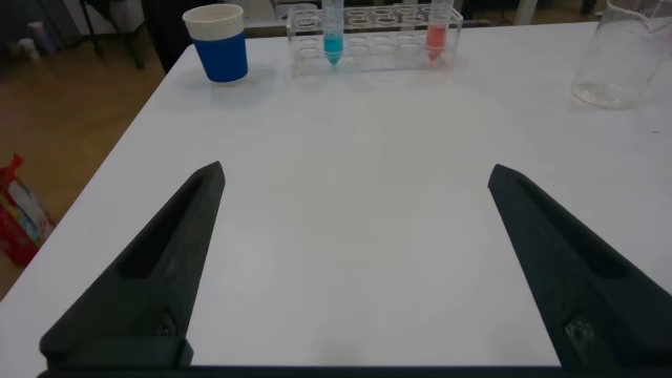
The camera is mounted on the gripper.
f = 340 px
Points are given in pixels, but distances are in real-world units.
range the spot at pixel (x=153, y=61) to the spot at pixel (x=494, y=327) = 2.698 meters.
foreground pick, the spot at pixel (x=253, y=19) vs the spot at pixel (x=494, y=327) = The spot at pixel (x=494, y=327).
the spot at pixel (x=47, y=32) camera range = 2.488 meters.
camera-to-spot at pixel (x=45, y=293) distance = 0.256 meters.
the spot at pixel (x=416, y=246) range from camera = 0.276 meters.
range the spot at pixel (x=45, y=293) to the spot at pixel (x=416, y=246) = 0.290 meters.
